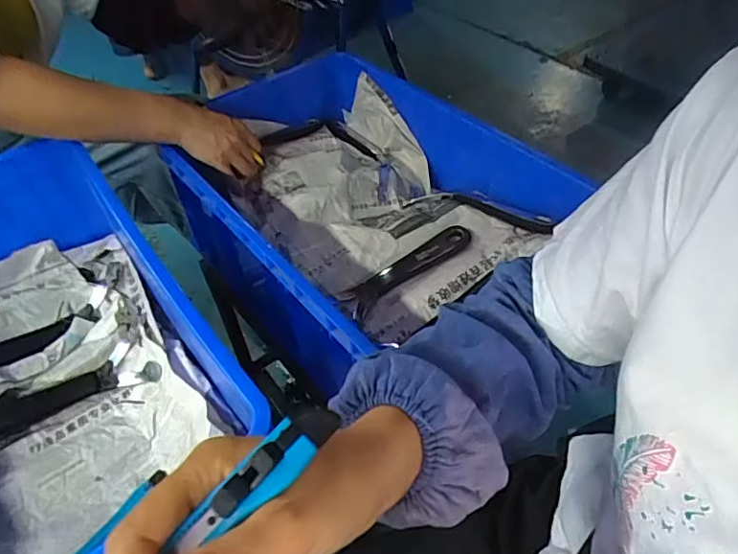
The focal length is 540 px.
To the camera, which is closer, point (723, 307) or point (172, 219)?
point (723, 307)

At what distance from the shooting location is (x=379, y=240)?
0.666m

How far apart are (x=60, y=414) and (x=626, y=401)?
0.567 m

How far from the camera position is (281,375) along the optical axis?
107.2 cm

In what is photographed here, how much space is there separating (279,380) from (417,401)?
849 mm

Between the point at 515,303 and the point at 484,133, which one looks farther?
the point at 484,133

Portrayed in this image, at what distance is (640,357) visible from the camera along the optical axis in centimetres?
26.7

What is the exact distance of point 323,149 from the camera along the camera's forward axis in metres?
0.791

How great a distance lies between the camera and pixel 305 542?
19.6 centimetres

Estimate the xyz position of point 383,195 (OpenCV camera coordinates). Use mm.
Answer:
(20, -117, 765)

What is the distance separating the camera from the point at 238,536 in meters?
0.185

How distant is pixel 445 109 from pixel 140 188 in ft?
1.846

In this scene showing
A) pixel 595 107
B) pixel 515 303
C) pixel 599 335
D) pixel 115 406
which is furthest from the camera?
pixel 595 107

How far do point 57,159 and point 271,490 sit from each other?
62.4 centimetres

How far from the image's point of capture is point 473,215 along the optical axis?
691 mm

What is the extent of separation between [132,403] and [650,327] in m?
0.523

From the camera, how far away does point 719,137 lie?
23.0cm

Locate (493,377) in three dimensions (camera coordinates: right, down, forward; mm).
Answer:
(72, 58, 310)

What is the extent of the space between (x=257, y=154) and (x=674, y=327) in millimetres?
620

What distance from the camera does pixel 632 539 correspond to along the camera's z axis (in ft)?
0.911

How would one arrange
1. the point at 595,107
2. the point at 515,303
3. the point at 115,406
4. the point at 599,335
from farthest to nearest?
1. the point at 595,107
2. the point at 115,406
3. the point at 515,303
4. the point at 599,335

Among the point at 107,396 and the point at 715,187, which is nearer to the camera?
the point at 715,187

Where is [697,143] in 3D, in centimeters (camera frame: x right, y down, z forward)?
(14.7, -6.0, 24.1)
